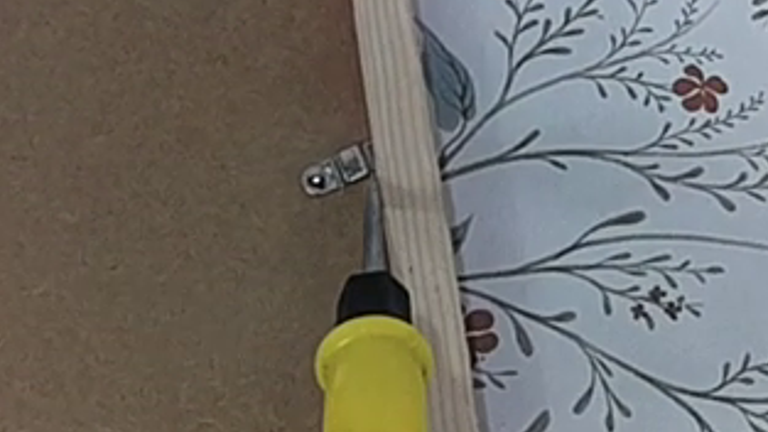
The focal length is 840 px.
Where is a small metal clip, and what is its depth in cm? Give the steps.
Position in the image: (349, 165)
Edge pixels: (302, 185), (372, 157)
Apparent size = sqrt((372 - 302)^2 + (185 - 157)^2) = 75 px
Physical size: about 1.8 cm
Depth = focal length * physical size / apparent size = 840 * 1.8 / 75 = 20.2 cm
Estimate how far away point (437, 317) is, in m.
0.179
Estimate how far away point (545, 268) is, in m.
0.199
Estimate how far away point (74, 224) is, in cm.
19.7
